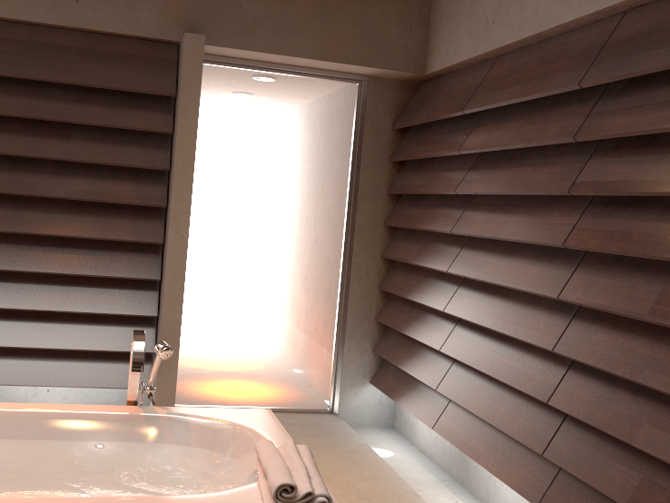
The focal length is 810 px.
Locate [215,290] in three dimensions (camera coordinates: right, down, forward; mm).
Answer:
(-679, 224, 4565)

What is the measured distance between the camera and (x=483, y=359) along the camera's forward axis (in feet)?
11.3

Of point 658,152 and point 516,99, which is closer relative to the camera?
point 658,152

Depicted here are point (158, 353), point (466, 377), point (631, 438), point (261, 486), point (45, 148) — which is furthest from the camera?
point (45, 148)

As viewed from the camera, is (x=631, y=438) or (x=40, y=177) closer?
(x=631, y=438)

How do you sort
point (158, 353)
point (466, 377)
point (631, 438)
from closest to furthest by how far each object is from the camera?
1. point (631, 438)
2. point (158, 353)
3. point (466, 377)

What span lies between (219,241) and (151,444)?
2133 millimetres

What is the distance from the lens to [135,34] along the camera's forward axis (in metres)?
4.08

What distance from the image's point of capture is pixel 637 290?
8.30 ft

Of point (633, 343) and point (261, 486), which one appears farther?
point (633, 343)

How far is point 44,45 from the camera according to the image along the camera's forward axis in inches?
157

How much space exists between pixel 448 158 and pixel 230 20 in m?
1.35

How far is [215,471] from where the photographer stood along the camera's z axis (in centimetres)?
233

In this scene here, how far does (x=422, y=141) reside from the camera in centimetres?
439

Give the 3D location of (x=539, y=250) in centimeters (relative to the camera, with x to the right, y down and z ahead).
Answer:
(81, -1, 320)

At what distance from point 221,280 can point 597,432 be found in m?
2.42

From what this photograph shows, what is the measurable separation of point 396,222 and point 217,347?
4.07 feet

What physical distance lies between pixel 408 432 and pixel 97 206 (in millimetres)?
2136

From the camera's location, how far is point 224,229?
4553 millimetres

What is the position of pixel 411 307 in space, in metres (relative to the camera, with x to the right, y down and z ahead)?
(0.42, 0.31, 4.43)

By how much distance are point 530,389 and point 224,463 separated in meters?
1.24

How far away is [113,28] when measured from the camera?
4045mm

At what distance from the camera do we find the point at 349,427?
4527 millimetres
